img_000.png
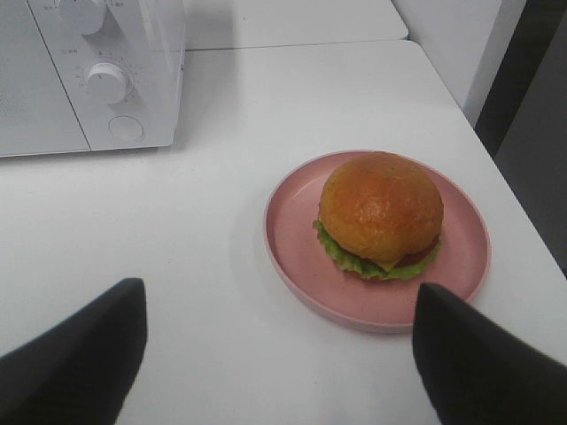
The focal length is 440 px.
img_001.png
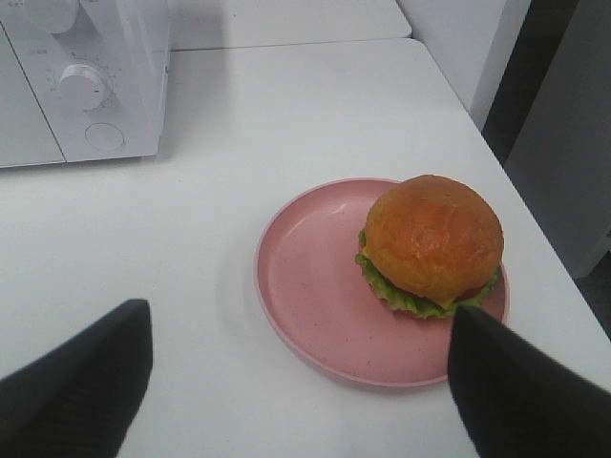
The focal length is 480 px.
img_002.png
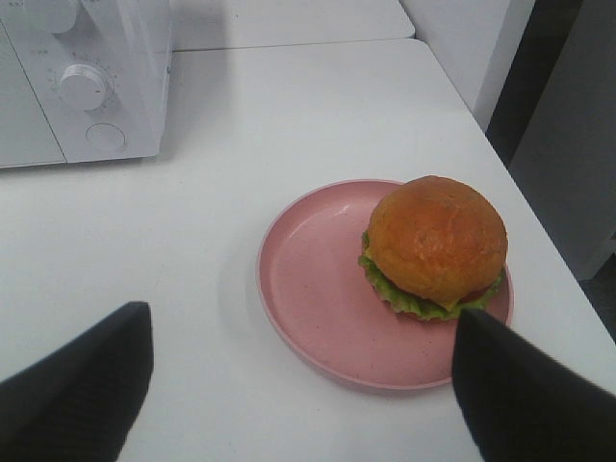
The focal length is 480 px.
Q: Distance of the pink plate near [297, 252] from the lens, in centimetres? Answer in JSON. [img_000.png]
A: {"answer_cm": 40.5}
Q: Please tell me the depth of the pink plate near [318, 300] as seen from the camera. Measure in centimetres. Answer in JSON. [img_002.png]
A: {"answer_cm": 38.3}
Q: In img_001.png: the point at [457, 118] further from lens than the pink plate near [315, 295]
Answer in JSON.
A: {"answer": true}
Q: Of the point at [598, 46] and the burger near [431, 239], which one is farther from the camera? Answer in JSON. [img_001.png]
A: {"answer": "point at [598, 46]"}
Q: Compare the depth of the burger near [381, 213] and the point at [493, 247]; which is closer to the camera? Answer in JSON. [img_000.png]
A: {"answer": "burger near [381, 213]"}
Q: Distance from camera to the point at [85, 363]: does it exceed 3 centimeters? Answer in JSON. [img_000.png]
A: {"answer": true}
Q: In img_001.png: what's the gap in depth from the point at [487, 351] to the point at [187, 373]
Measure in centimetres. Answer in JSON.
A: {"answer_cm": 24.6}
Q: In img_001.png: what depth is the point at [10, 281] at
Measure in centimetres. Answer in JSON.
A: {"answer_cm": 40.2}
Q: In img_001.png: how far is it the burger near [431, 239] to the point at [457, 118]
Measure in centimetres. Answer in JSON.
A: {"answer_cm": 28.1}
